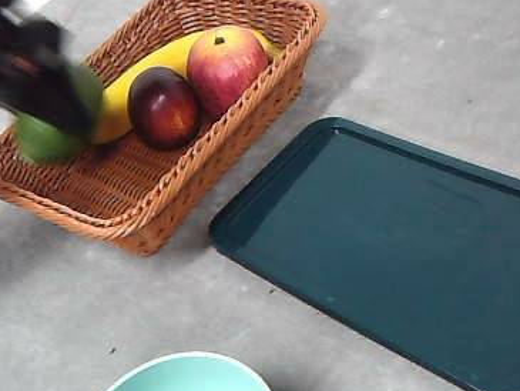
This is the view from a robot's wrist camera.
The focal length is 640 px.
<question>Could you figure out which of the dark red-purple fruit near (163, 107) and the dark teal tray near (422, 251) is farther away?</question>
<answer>the dark red-purple fruit</answer>
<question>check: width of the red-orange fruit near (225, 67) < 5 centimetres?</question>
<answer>no</answer>
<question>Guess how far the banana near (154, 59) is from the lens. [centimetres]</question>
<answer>58.2 centimetres</answer>
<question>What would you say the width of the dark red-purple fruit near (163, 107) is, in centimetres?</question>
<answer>5.6 centimetres</answer>
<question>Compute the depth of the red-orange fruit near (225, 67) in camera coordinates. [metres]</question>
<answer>0.518 metres</answer>
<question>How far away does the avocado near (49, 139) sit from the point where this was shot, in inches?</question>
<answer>20.6 inches</answer>
